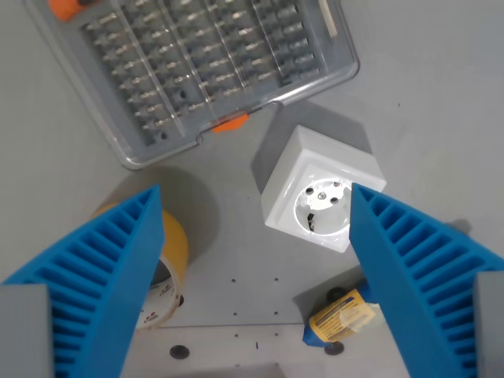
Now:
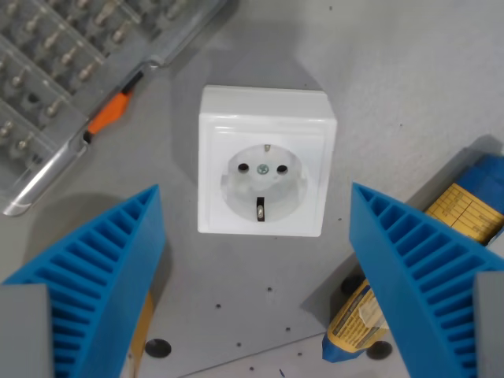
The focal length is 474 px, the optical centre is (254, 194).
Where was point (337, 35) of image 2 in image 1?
[396, 123]
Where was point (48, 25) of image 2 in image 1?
[219, 52]
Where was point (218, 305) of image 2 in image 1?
[233, 280]
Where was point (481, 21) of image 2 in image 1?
[488, 146]
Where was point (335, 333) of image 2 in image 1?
[317, 324]
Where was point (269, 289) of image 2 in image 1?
[276, 279]
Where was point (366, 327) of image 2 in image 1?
[341, 326]
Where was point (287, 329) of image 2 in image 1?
[275, 313]
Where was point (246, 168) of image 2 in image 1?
[310, 191]
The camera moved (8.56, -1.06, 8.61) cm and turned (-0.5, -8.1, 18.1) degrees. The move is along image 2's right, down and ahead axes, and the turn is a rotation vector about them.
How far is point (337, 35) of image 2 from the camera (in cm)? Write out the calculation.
Same point in image 1: (396, 123)
Lens distortion: small
Corrected for the turn = (396, 123) rotated by (0.5, 8.1, -18.1) degrees = (440, 61)
Parallax in x = 440 − 337 = 103 px
Pixels from centre = 440 − 254 = 186 px
Depth = (focal length × move right − pixels from centre × move ahead) / parallax = (474 × 8.56 − 186 × 8.61) / 103 = (4057.44 − 1601.46) / 103 = 2455.98 / 103 = 23.8 cm
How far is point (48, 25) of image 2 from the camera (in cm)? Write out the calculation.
Same point in image 1: (219, 52)
Lens distortion: small
Corrected for the turn = (219, 52) rotated by (0.5, 8.1, -18.1) degrees = (242, 56)
Parallax in x = 242 − 48 = 194 px
Pixels from centre = 242 − 254 = -12 px
Depth = (focal length × move right − pixels from centre × move ahead) / parallax = (474 × 8.56 − (-12) × 8.61) / 194 = (4057.44 − (-103.32)) / 194 = 4160.76 / 194 = 21.4 cm
